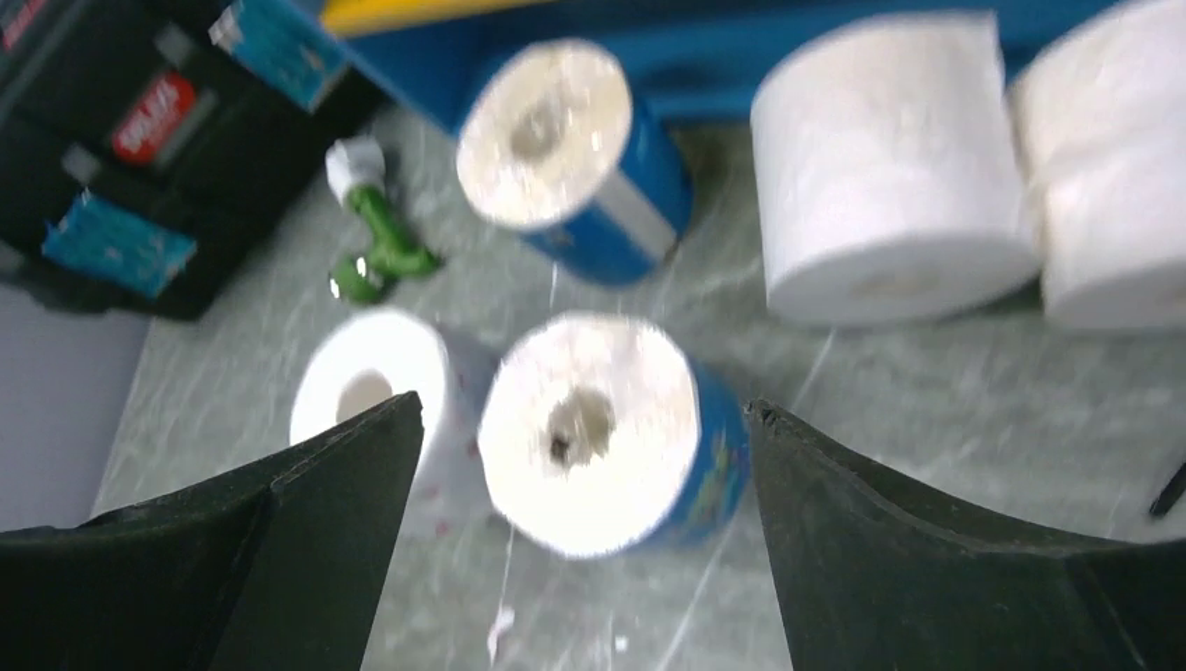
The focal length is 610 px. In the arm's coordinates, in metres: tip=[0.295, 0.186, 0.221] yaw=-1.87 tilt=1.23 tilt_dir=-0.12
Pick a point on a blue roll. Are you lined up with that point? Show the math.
Blue roll: at (574, 178)
Where the gripper would land if lowered vertically: (779, 476)
Offset right in the image ≈ -0.065 m
Offset up in the image ≈ 0.142 m
Image right, in the arm's axes = (cos(yaw), sin(yaw)) = (cos(-1.87), sin(-1.87)) = (-0.295, -0.956)
Image up, in the arm's axes = (-sin(yaw), cos(yaw)) = (0.956, -0.295)
Move = offset right × image right + offset up × image up = -0.065 × (-0.295, -0.956) + 0.142 × (0.956, -0.295) = (0.155, 0.020) m
New position = tip + move = (0.295, 0.186) + (0.155, 0.020) = (0.450, 0.206) m
Distance to move = √(0.155² + 0.020²) = 0.156 m
Lined up (within 0.02 m)? 0.156 ≥ 0.02, so no
